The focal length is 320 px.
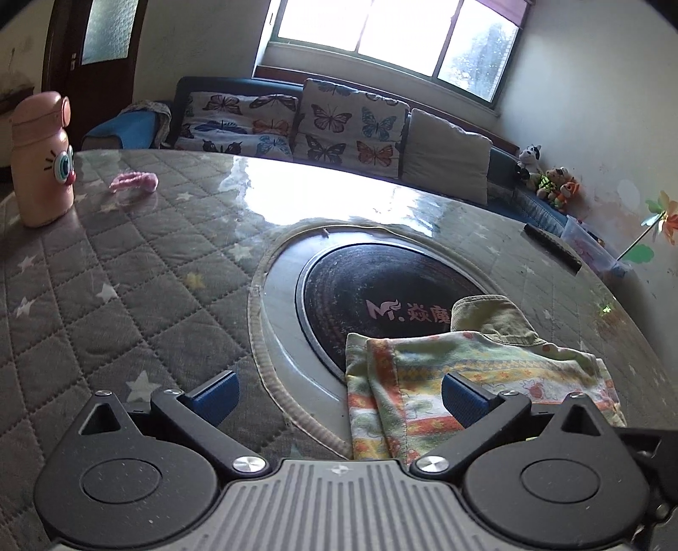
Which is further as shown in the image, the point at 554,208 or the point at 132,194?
the point at 554,208

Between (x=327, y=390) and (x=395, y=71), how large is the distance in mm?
2667

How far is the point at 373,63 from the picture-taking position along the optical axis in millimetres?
1976

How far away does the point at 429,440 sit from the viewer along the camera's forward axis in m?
0.178

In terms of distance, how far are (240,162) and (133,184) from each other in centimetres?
20.4

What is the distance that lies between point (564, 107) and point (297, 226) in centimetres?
250.7

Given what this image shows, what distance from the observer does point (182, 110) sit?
4.400 feet

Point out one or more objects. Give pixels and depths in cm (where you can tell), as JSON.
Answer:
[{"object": "dark hotplate", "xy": [381, 293], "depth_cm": 31.0}, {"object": "black remote", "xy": [554, 248], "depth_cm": 59.1}, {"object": "pink cartoon bottle", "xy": [42, 157]}, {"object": "quilted table cover", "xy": [105, 275], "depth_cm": 22.0}]

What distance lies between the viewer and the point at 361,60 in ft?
6.396

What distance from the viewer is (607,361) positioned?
330 millimetres

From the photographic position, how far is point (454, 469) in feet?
0.189

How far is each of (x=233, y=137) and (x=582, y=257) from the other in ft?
6.347

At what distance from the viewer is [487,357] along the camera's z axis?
247 millimetres

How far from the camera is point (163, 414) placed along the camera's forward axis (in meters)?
0.074

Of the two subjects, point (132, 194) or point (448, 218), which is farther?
point (448, 218)

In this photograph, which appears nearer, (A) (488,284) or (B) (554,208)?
(A) (488,284)

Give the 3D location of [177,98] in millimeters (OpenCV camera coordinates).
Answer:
(-926, -1121, 1332)

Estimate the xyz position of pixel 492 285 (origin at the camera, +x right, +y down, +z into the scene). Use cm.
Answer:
(19.7, -1.6, 38.2)
